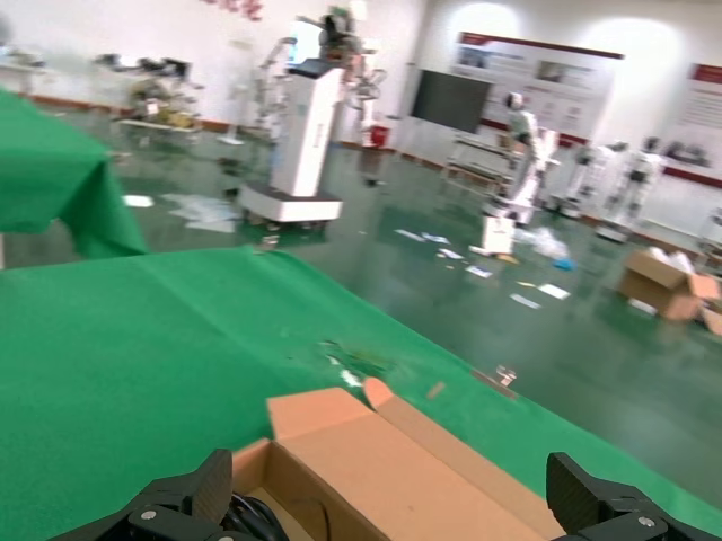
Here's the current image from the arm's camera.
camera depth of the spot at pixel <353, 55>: 106.1 inches
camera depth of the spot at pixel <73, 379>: 17.7 inches
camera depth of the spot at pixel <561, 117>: 215.6 inches
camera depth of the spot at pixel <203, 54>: 198.5 inches
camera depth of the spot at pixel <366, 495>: 14.4 inches
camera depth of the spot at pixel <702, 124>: 187.9 inches
